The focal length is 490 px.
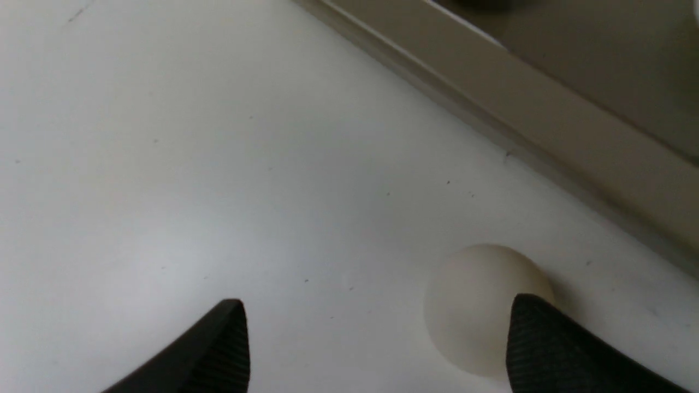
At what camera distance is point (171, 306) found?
20.2 cm

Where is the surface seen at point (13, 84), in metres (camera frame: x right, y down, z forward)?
(-0.179, -0.062, 0.255)

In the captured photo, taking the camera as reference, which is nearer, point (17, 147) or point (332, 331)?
point (332, 331)

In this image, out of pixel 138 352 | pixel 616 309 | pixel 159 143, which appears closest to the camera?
pixel 616 309

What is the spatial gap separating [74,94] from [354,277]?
17.0cm

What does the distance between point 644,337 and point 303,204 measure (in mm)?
134

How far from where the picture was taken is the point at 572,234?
185 mm

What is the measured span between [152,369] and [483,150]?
151mm

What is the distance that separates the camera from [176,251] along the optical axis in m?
0.209

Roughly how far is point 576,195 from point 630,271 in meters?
0.032

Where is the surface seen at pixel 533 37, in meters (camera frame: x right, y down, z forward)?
(0.072, -0.070, 0.208)

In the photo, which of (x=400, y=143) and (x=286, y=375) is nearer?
(x=286, y=375)

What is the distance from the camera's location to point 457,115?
20.2 centimetres

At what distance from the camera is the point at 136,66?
244 mm

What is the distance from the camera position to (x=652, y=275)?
176 millimetres

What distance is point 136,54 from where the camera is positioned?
24.7 cm

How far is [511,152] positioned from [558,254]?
42 mm

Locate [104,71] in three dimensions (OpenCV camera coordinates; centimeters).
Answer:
(-12.7, -6.7, 24.7)

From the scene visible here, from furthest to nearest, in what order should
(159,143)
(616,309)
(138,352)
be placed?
(159,143)
(138,352)
(616,309)

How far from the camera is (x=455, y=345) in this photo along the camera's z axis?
179mm

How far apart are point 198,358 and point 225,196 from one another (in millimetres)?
131

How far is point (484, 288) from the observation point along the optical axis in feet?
0.588

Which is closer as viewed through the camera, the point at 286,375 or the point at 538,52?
the point at 286,375
